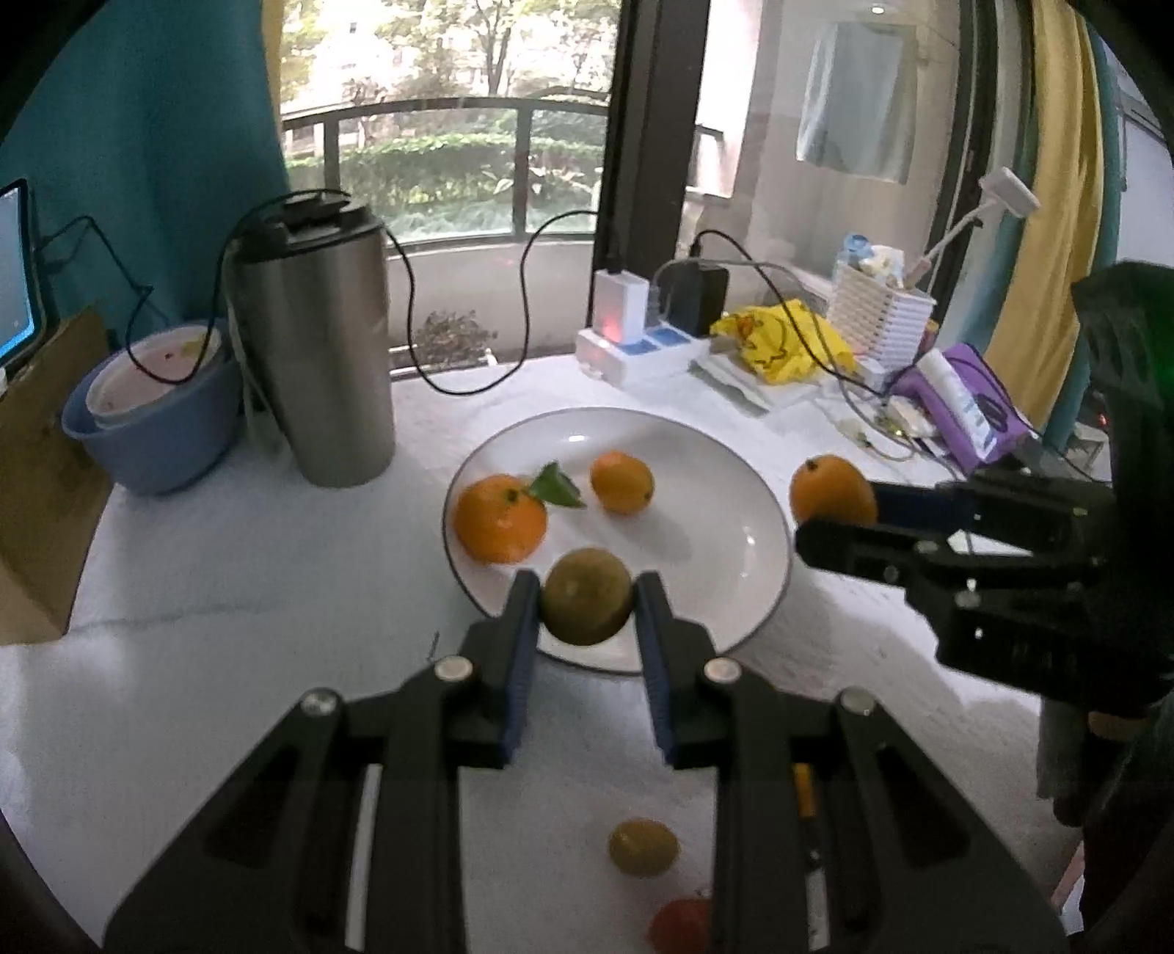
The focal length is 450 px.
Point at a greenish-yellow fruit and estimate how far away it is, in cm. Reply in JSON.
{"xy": [588, 596], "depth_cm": 10.9}
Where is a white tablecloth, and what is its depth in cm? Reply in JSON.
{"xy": [221, 588], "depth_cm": 18.0}
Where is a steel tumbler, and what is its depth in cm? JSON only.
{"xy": [316, 346], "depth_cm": 19.1}
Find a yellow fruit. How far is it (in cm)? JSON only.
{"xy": [644, 846], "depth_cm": 11.3}
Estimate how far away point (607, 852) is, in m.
0.124
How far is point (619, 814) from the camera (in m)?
0.136
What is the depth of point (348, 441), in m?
0.237
